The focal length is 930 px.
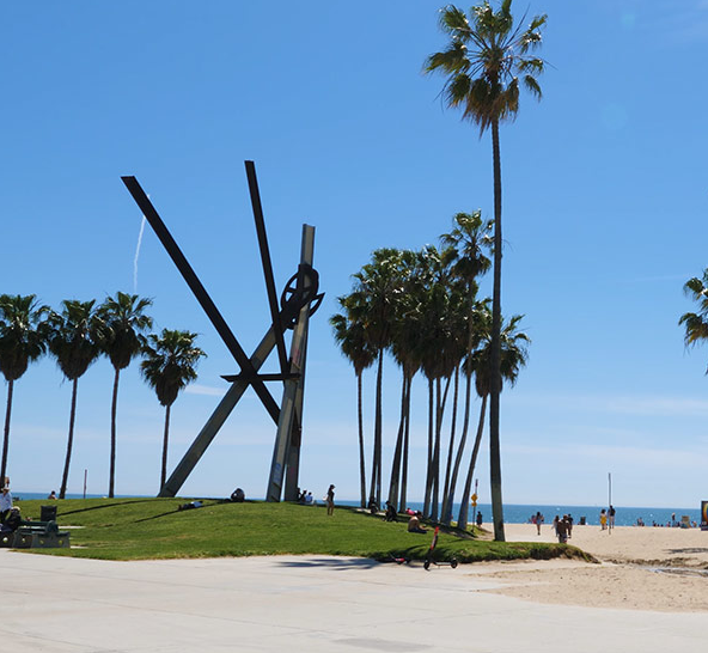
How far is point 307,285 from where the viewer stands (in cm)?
4686

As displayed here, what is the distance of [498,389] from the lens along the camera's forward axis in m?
31.1

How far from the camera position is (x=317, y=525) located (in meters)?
33.0

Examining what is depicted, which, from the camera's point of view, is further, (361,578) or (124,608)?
(361,578)

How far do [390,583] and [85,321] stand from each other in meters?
46.7

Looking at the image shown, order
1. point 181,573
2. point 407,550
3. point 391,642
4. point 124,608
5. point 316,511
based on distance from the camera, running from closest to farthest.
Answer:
1. point 391,642
2. point 124,608
3. point 181,573
4. point 407,550
5. point 316,511

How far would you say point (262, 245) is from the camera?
45.8 meters

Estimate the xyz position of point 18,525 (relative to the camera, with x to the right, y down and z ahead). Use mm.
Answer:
(-9540, 5663, 26488)

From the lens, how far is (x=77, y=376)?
61.9m

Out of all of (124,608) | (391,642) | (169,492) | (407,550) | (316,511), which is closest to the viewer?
(391,642)

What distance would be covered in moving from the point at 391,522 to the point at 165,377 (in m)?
29.5

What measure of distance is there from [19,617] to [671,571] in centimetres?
2438

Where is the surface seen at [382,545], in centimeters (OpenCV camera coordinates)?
(81, 636, 2699)

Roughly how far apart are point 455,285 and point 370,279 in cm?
557

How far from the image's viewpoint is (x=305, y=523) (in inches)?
1321

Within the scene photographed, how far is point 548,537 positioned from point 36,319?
3584cm

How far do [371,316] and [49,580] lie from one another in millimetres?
40394

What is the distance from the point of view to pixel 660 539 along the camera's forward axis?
52956 millimetres

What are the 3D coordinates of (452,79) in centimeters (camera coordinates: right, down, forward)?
(350, -876, 3312)

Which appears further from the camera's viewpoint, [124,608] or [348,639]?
[124,608]

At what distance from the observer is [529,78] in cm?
3315

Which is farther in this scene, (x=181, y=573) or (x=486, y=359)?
(x=486, y=359)

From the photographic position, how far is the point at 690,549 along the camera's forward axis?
4444 centimetres
